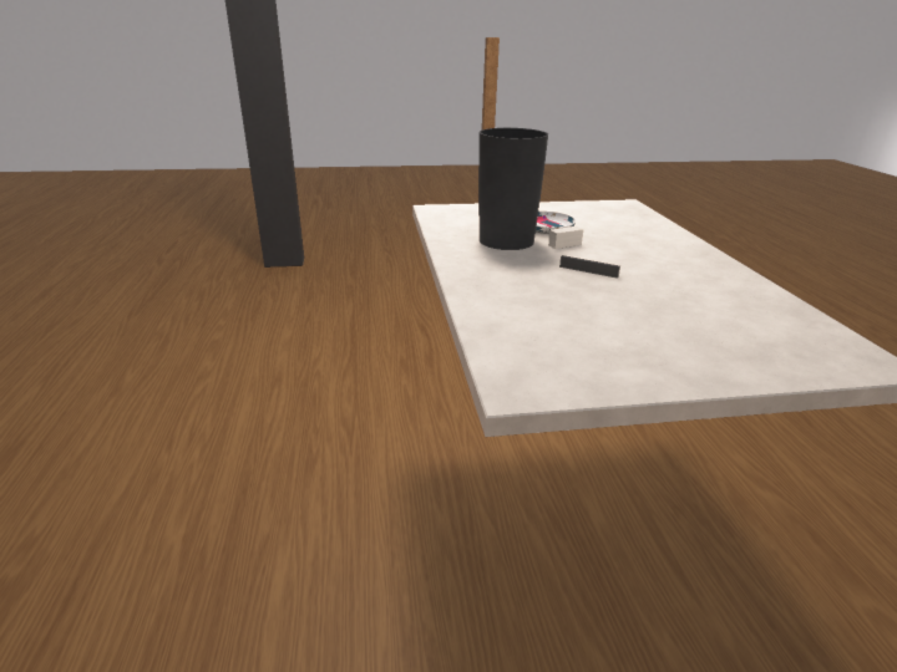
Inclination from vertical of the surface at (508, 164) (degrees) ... 2
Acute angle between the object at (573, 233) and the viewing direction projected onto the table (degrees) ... 64
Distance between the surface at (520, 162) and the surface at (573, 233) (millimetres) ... 191
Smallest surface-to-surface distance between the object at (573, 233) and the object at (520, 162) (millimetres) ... 28
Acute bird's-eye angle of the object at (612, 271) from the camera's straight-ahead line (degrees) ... 63
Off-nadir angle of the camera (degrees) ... 62
